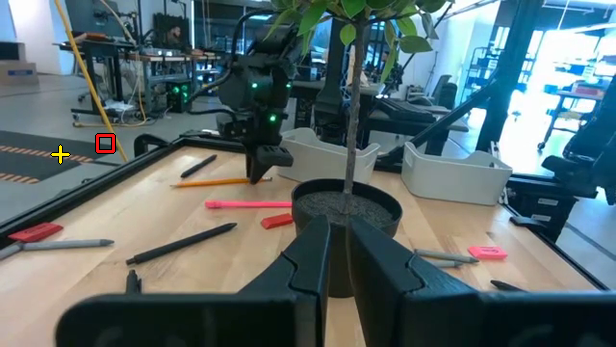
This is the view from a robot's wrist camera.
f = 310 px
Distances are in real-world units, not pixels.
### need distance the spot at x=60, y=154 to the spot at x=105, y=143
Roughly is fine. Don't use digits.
Fifty-two centimetres.

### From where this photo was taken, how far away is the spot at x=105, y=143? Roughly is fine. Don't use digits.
Three hundred thirty-nine centimetres.

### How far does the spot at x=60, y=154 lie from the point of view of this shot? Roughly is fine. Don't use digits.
Two hundred ninety-two centimetres.

